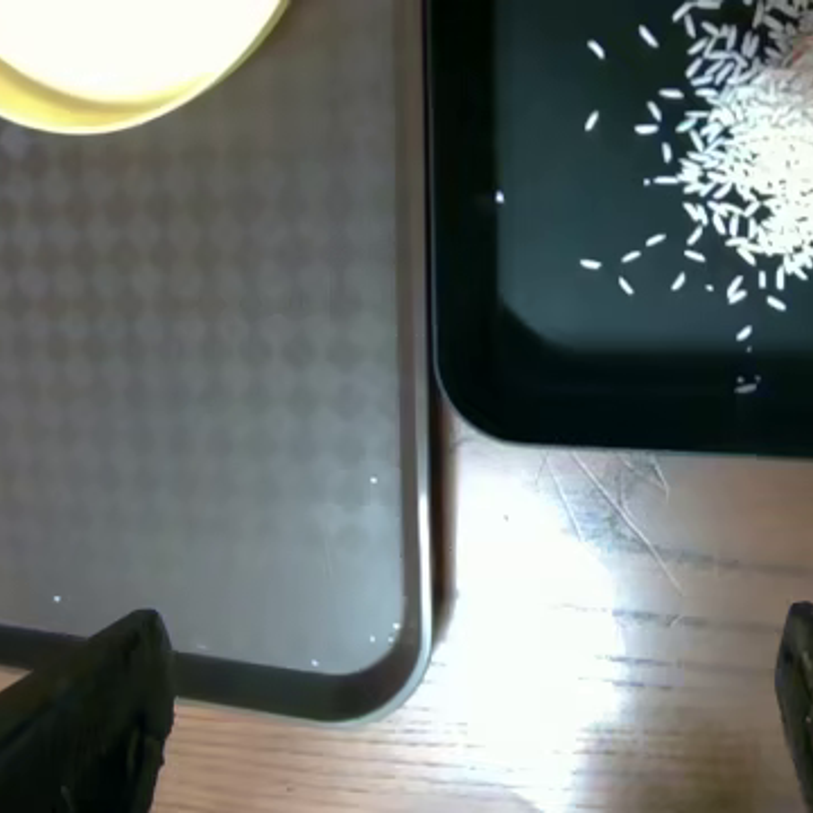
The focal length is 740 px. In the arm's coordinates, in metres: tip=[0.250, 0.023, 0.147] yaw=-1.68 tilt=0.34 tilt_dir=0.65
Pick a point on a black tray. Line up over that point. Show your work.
Black tray: at (590, 364)
Where the gripper would land: (563, 450)
Offset right in the picture ~ 0.004 m
Offset up in the picture ~ 0.020 m
Picture right, in the arm's axes = (cos(yaw), sin(yaw)) = (cos(-1.68), sin(-1.68)) = (-0.109, -0.994)
Picture up, in the arm's axes = (-sin(yaw), cos(yaw)) = (0.994, -0.109)
Move = offset right * picture right + offset up * picture up = 0.004 * (-0.109, -0.994) + 0.020 * (0.994, -0.109) = (0.019, -0.006) m
New position = tip + move = (0.250, 0.023) + (0.019, -0.006) = (0.269, 0.017) m
Distance to move = sqrt(0.019**2 + (-0.006)**2) = 0.01992 m
Already lined up (within 0.02 m)? 0.01992 < 0.02, so yes
